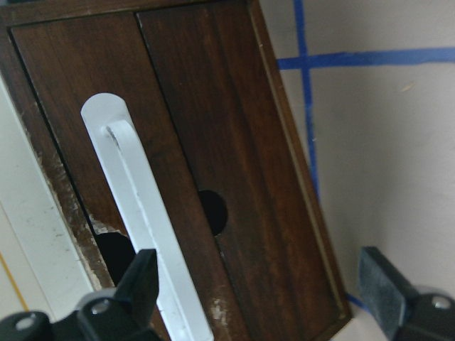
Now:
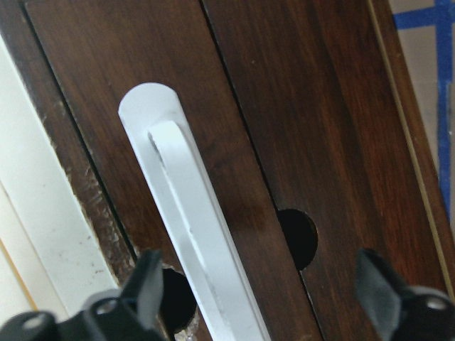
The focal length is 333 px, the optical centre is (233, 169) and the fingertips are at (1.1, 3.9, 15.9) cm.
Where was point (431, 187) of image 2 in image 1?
[306, 178]
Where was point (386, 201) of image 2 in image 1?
[275, 187]
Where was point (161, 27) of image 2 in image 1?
[114, 54]
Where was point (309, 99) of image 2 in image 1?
[220, 113]
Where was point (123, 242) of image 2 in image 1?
[81, 210]
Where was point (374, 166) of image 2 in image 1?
[266, 162]
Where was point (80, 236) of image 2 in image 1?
[45, 206]
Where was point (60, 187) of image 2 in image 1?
[30, 167]
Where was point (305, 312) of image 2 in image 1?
[219, 267]
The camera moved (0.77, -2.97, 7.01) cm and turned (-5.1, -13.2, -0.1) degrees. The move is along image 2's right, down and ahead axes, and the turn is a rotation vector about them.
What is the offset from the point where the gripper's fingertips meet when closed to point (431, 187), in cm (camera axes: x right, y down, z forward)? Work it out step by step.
In image 1: (306, 178)
Lens distortion: small
Without the rotation = (306, 178) rotated by (5.1, 13.2, 0.1) degrees = (393, 148)
Disparity in y = 148 − 187 = -39 px
Pixels from centre = 148 − 169 = -21 px
Depth = (focal length × move down − pixels from centre × move ahead) ÷ disparity = (333 × (-2.97) − (-21) × 7.01) ÷ (-39) = (-989.01 − (-147.21)) ÷ (-39) = -841.8 ÷ (-39) = 21.6 cm
Right of the camera = (x − centre x) × depth ÷ focal length = (431 − 233) × 21.6 ÷ 333 = 12.8 cm
Down from the camera = (y − centre y) × depth ÷ focal length = (187 − 169) × 21.6 ÷ 333 = 1.2 cm
From the fingertips = (right, down, depth) − fingertips = (12.8, 1.2, 21.6) − (1.1, 3.9, 15.9) = (11.7, -2.7, 5.7) cm
Between the fingers? no
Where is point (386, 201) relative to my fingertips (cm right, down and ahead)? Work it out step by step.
In image 1: (275, 187)
Lens distortion: small
Without the rotation = (275, 187) rotated by (5.1, 13.2, 0.1) degrees = (357, 158)
Disparity in y = 158 − 201 = -43 px
Pixels from centre = 158 − 169 = -11 px
Depth = (focal length × move down − pixels from centre × move ahead) ÷ disparity = (333 × (-2.97) − (-11) × 7.01) ÷ (-43) = (-989.01 − (-77.11)) ÷ (-43) = -911.9 ÷ (-43) = 21.2 cm
Right of the camera = (x − centre x) × depth ÷ focal length = (386 − 233) × 21.2 ÷ 333 = 9.7 cm
Down from the camera = (y − centre y) × depth ÷ focal length = (201 − 169) × 21.2 ÷ 333 = 2.0 cm
From the fingertips = (right, down, depth) − fingertips = (9.7, 2.0, 21.2) − (1.1, 3.9, 15.9) = (8.6, -1.9, 5.3) cm
Between the fingers? no
